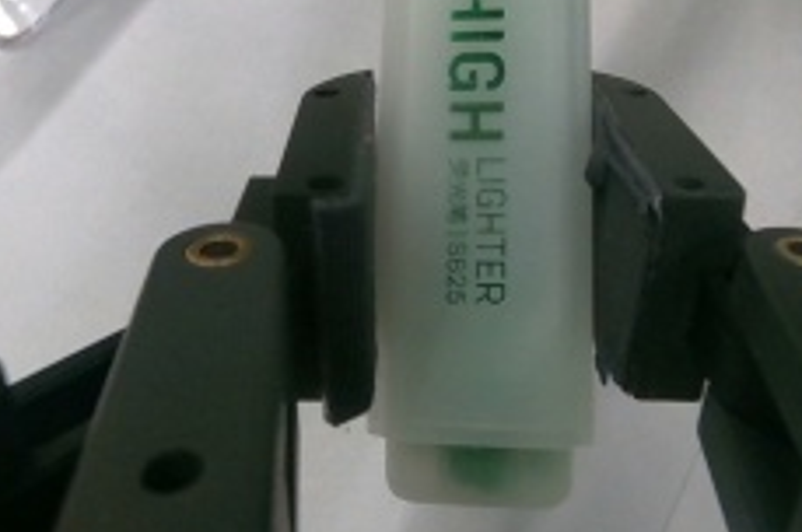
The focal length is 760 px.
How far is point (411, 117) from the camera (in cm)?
7.5
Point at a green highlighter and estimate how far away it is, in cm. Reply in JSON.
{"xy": [485, 71], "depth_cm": 7.5}
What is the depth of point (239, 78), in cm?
19.6
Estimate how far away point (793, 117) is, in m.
0.17
